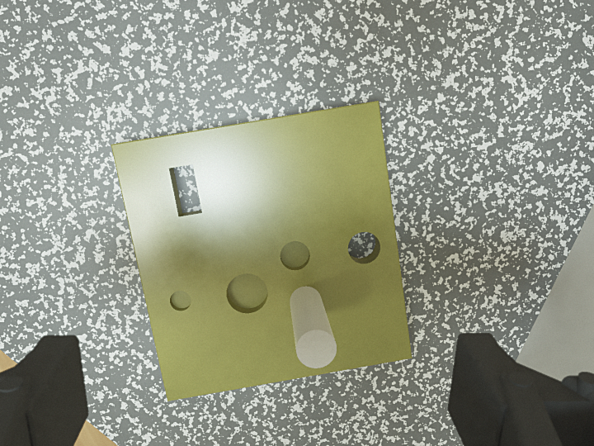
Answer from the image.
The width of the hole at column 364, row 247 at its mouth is 15 mm.
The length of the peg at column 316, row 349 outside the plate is 53 mm.
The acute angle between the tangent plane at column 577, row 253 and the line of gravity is 0°.
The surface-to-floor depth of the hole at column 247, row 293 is 7 mm.
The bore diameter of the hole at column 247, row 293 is 19 mm.
